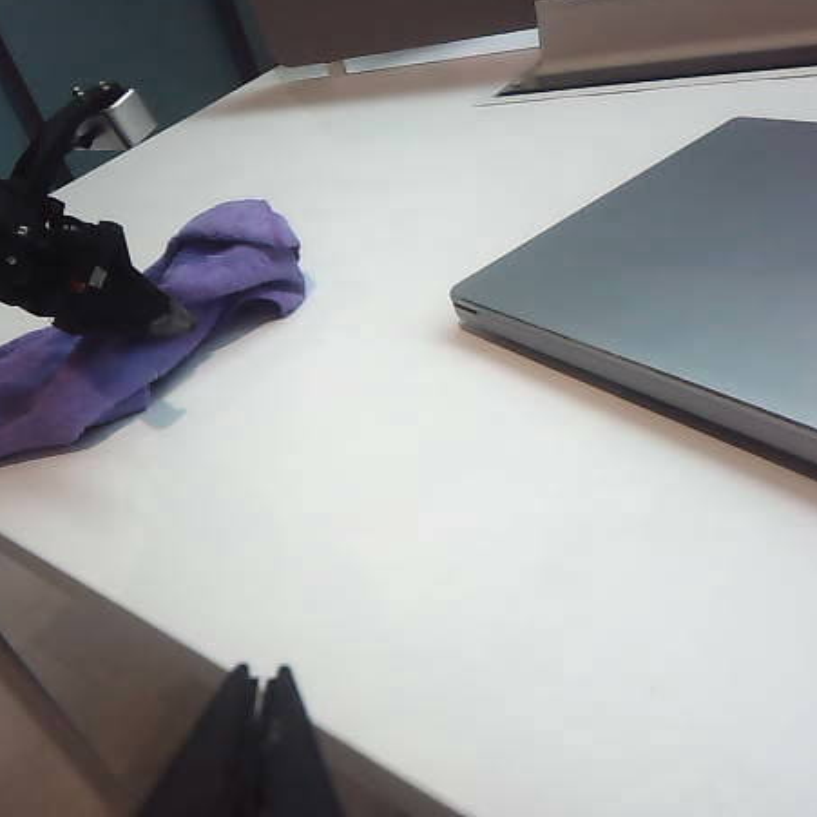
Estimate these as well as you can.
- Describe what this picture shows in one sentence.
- A black robotic gripper is touching a crumpled purple cloth on a white table, with a closed grey laptop lying to the right and another pair of dark gripper fingers at the bottom edge.
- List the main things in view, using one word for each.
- Table, laptop, cloth, gripper
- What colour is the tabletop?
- The tabletop is white.
- Tell me how much farther the gripper must advance to line up with the rag located at (26, 390). No need to be exact. Reply in plain English.
- Along the gripper's pointing direction, the rag located at (26, 390) lies ahead of the fingertips by 36 cm.
